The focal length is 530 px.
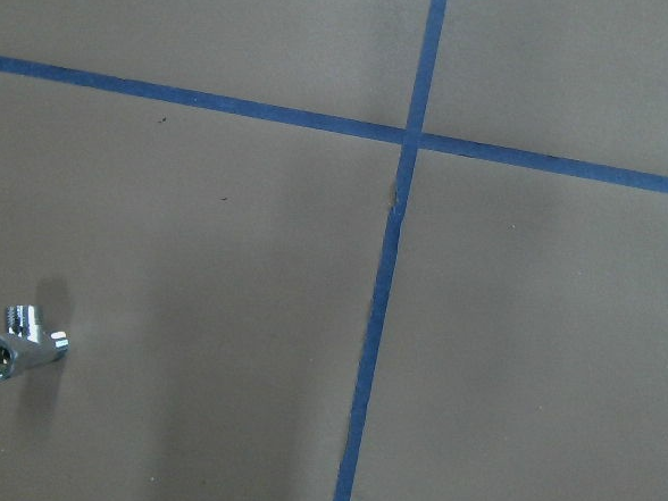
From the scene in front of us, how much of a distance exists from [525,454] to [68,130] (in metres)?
0.356

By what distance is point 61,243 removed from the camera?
0.341 meters

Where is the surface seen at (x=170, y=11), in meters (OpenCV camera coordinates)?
(-0.106, -0.156, 0.344)

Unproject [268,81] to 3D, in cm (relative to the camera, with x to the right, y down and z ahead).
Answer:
(-4.2, -10.9, 34.0)

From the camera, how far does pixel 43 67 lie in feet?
1.136

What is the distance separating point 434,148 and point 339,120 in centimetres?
6.3

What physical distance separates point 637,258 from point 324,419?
22.1 cm

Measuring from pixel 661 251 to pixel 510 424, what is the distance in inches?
5.65

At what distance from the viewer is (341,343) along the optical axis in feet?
1.086

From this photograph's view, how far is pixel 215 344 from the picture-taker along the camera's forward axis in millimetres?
335

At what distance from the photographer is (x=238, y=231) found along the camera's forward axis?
0.337 meters

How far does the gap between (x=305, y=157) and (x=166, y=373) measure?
0.163 m

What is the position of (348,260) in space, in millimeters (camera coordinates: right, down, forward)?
(9, 6, 333)

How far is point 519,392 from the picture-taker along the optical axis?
0.325m

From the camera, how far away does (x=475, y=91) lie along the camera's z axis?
0.333 metres

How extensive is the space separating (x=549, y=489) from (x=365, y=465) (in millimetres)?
114

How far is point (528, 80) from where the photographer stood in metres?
0.332

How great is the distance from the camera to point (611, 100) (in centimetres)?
32.9
